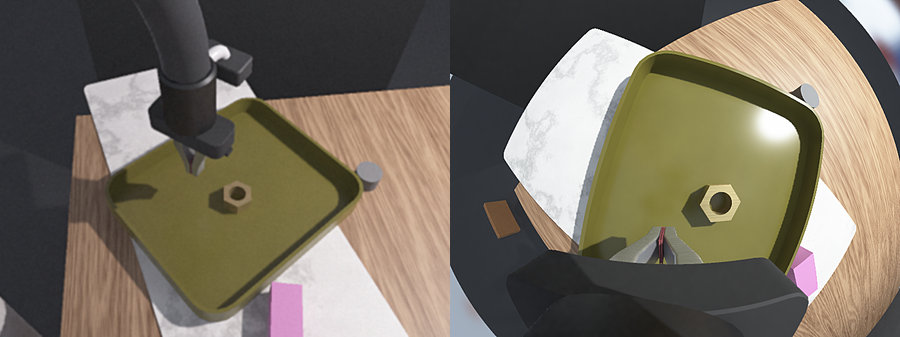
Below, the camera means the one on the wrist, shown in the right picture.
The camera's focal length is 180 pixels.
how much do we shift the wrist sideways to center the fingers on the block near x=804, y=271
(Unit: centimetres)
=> Looks like 18.3 cm right.
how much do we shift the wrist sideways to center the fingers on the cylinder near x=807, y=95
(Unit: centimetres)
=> Looks like 19.4 cm right.
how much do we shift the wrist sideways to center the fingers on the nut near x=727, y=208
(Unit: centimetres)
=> Looks like 6.7 cm right.
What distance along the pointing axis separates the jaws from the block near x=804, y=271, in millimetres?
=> I'd say 27 mm.
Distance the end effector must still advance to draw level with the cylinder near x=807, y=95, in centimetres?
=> Around 4.6 cm forward.
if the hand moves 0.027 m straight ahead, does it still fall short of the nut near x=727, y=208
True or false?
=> True
